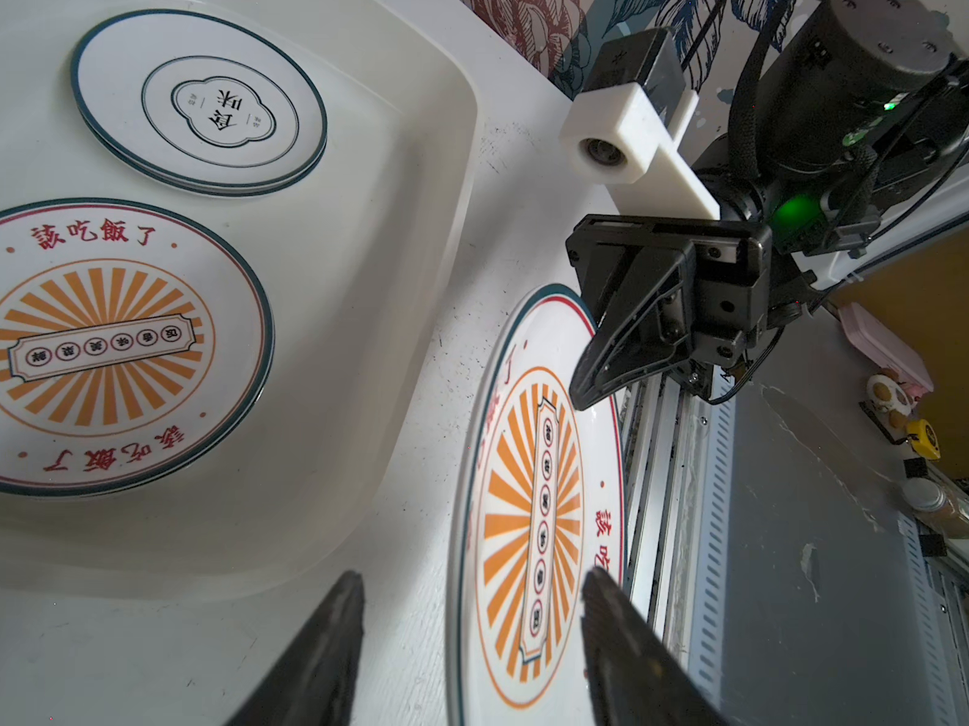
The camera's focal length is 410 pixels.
If we cropped this photo down to only its right half, would the part of the quatrefoil plate near [200, 101] still be in it? Return JSON. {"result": "no"}
Would you be wrong to say the quatrefoil plate near [200, 101] is in neither the centre nor the left of the picture? Return JSON. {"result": "yes"}
Pushed sideways the short way to the frame's border, which border does the sunburst plate near [79, 348] hit, left or right? Return JSON. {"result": "left"}
